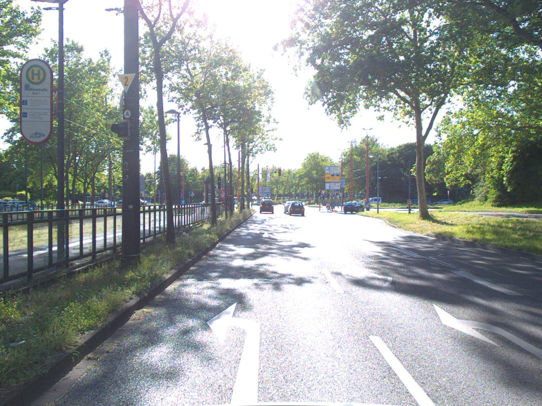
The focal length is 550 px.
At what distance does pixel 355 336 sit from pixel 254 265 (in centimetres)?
695

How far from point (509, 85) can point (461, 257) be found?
24835 millimetres

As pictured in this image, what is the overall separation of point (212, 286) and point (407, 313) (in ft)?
12.2

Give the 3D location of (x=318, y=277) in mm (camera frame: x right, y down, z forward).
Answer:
(947, 1440, 10980)

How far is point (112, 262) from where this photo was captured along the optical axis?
36.6ft

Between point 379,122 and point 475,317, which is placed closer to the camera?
point 475,317

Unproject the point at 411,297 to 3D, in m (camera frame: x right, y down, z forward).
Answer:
(2.30, 1.48, 8.93)

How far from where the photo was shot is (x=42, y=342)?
4970 millimetres

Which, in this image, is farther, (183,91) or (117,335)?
(183,91)

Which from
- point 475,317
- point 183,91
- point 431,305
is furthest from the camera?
point 183,91

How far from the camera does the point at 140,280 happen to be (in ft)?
29.1

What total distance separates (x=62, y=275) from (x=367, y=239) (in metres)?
15.7

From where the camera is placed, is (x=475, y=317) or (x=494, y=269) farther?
(x=494, y=269)

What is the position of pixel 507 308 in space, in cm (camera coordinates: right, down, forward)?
(355, 150, 814)

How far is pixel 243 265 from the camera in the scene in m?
13.2

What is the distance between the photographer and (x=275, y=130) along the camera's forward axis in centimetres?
5342

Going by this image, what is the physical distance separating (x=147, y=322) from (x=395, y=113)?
114 feet

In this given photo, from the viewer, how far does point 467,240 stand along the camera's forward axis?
20.2 meters

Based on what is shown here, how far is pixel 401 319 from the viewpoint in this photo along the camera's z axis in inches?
288

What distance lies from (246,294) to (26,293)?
3.36 meters

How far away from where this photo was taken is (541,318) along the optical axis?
7.37m

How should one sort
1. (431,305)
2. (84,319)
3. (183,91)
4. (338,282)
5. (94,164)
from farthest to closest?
1. (94,164)
2. (183,91)
3. (338,282)
4. (431,305)
5. (84,319)

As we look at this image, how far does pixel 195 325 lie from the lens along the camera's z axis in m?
6.82
